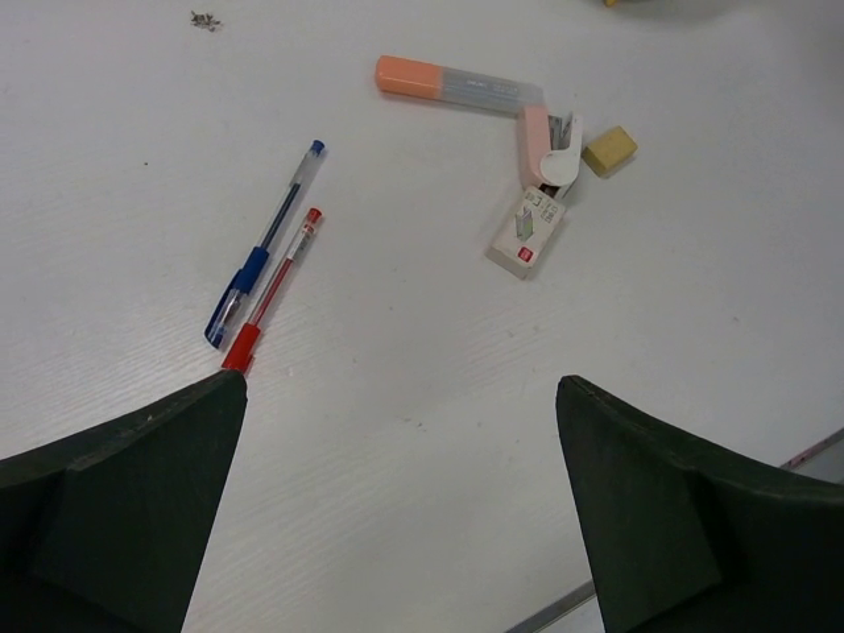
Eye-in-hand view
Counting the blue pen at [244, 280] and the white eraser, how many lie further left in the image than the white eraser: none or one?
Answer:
One
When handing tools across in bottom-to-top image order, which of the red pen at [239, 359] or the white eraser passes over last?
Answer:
The white eraser
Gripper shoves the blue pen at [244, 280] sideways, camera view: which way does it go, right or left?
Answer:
Left
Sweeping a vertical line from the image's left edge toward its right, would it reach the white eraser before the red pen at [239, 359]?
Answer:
No
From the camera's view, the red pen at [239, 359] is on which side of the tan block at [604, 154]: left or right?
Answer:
Left
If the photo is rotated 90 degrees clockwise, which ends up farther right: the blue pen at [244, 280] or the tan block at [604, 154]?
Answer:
The tan block
